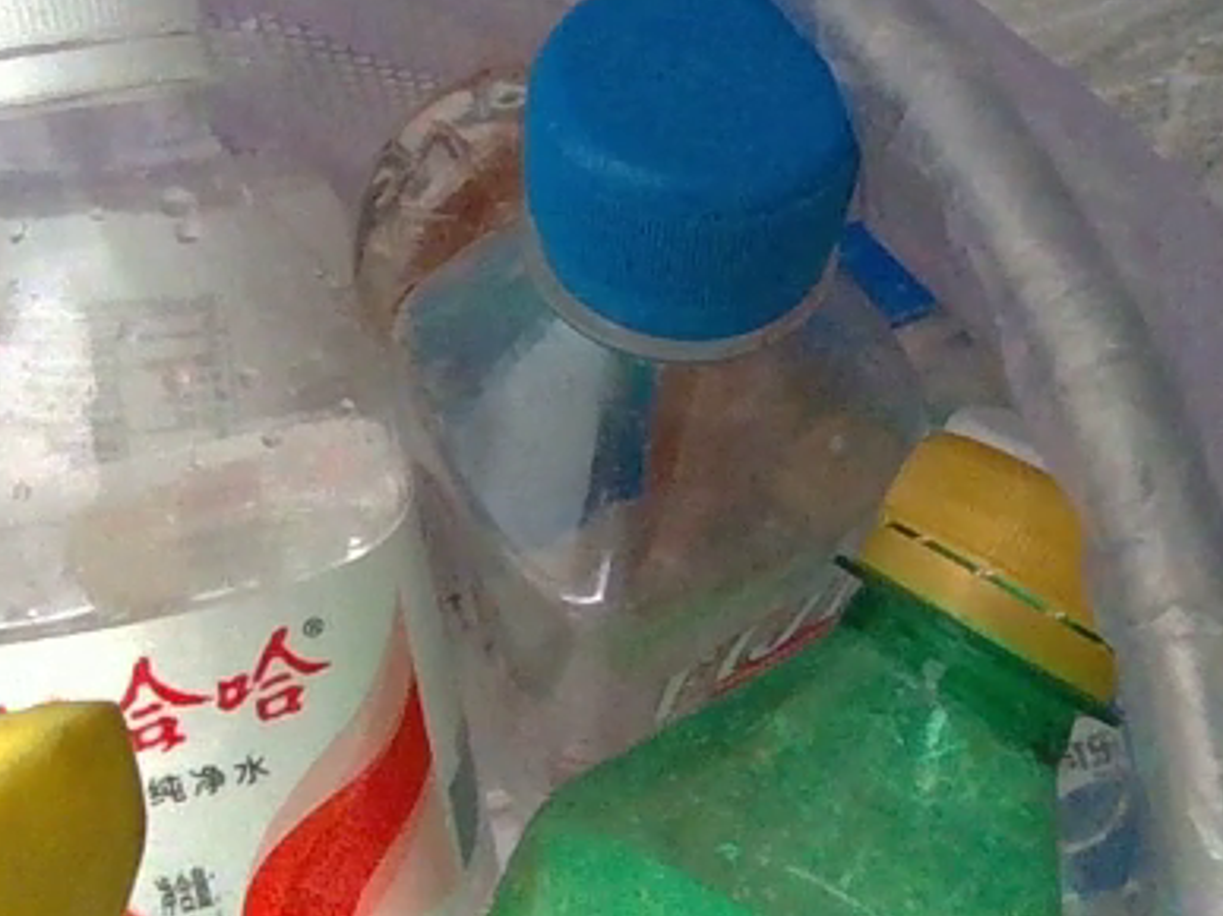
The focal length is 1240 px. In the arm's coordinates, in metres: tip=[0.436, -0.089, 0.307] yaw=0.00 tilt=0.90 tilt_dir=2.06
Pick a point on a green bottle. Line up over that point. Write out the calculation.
Green bottle: at (845, 854)
Going straight down, the gripper lands at: (781, 742)
Error right in the picture ≈ 0.005 m
Error up in the picture ≈ -0.009 m
Picture right, in the arm's axes = (cos(yaw), sin(yaw)) = (cos(0.00), sin(0.00)) = (1.000, 0.000)
Picture up, in the arm's axes = (-sin(yaw), cos(yaw)) = (0.000, 1.000)
Move = error right * picture right + error up * picture up = 0.005 * (1.000, 0.000) + (-0.009) * (0.000, 1.000) = (0.005, -0.009) m
Goal = tip + move = (0.436, -0.089) + (0.005, -0.009) = (0.441, -0.098) m
Length of the move = sqrt(0.005^2 + (-0.009)^2) = 0.010 m
Lined up before moving (within 0.02 m)? 0.010 < 0.02, so yes
